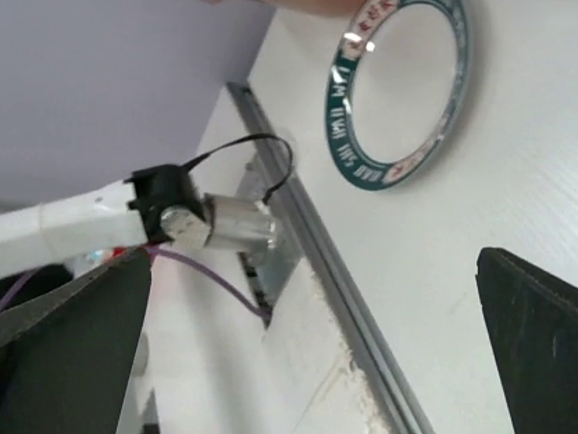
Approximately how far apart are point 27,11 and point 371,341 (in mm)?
608

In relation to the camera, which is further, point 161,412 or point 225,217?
point 161,412

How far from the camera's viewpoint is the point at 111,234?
585mm

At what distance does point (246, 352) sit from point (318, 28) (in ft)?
1.34

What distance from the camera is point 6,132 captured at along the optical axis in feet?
2.69

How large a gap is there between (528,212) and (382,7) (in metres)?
0.26

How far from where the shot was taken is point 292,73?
689 millimetres

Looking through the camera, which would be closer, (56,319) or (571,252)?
(56,319)

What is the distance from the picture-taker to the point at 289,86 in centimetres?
69.3

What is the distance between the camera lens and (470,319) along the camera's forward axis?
1.299 feet

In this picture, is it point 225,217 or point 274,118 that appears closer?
point 225,217

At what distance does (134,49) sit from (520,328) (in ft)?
2.54

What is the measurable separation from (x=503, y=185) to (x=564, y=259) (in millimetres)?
71

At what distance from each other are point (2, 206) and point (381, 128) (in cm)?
68.4

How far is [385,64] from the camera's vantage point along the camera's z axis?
19.96 inches

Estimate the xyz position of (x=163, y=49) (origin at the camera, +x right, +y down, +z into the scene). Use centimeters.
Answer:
(-18.6, -24.9, 80.3)

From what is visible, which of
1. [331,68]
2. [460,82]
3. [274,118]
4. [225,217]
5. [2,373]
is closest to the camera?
[2,373]

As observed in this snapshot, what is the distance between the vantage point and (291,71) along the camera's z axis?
2.277ft

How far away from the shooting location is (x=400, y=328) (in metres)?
0.46

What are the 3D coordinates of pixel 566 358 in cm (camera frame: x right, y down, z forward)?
(4.9, 2.5, 9.6)

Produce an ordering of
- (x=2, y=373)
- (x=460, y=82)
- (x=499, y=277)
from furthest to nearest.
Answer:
(x=460, y=82) → (x=499, y=277) → (x=2, y=373)

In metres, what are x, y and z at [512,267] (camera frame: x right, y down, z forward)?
(0.050, 0.011, 0.122)

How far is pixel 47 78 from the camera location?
784 millimetres
